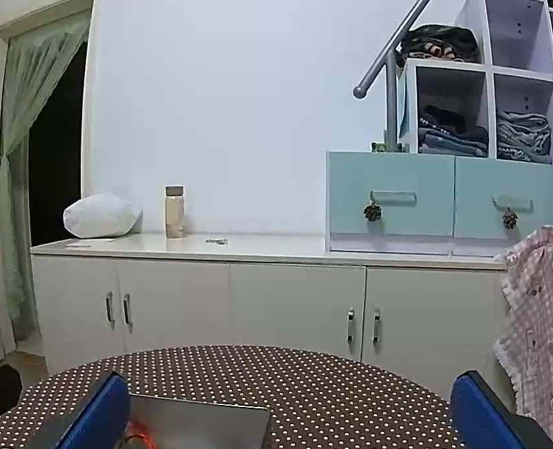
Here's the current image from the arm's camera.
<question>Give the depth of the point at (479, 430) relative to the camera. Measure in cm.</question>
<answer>8.6 cm.</answer>
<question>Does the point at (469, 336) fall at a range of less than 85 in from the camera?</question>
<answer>Yes.</answer>
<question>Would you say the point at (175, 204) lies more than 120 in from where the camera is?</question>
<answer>No.</answer>
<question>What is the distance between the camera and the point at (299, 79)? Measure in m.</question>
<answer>1.490 m.</answer>
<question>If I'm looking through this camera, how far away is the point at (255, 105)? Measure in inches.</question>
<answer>60.3 in.</answer>
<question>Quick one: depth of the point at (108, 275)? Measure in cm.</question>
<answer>119.8 cm.</answer>
